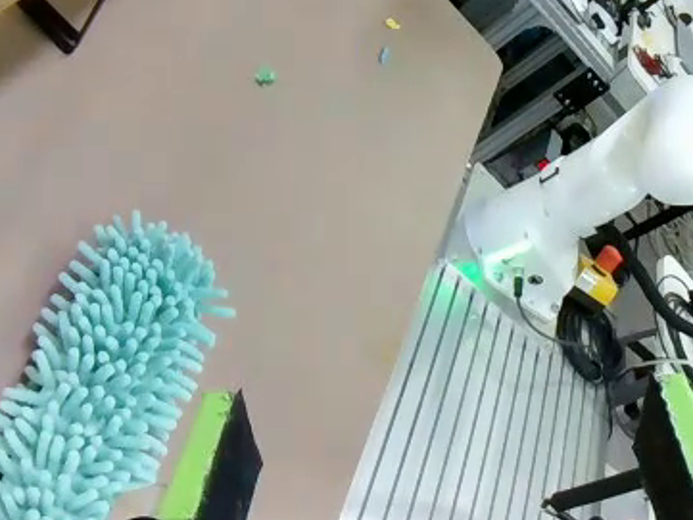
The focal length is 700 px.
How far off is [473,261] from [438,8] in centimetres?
37.4

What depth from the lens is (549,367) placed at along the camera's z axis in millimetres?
1029

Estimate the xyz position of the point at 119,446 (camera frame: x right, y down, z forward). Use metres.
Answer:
(-0.141, 0.114, 0.406)

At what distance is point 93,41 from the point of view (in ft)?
1.79

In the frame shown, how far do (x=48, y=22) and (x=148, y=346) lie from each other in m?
0.28

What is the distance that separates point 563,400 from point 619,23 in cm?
149.1

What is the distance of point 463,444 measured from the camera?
2.778 feet

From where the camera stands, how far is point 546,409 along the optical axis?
38.66 inches

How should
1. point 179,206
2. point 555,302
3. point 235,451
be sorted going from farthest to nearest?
1. point 555,302
2. point 179,206
3. point 235,451

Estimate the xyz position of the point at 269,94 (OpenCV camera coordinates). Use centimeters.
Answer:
(-7.7, -15.8, 66.0)

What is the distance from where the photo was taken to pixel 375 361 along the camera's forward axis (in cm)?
61.4

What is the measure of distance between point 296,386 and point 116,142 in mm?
238

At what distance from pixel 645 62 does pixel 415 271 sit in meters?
1.61

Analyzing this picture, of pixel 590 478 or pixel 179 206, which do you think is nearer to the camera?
pixel 179 206

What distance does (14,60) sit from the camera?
0.49m

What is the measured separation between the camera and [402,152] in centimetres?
76.6

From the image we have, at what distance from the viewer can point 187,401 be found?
0.48m

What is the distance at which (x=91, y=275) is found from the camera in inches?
17.84

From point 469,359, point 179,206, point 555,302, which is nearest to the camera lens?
point 179,206

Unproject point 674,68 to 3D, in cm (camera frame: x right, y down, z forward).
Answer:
(110.8, -65.5, 212.9)

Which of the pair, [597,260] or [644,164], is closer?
[644,164]

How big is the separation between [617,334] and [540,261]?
0.923ft

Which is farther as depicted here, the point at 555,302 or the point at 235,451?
the point at 555,302
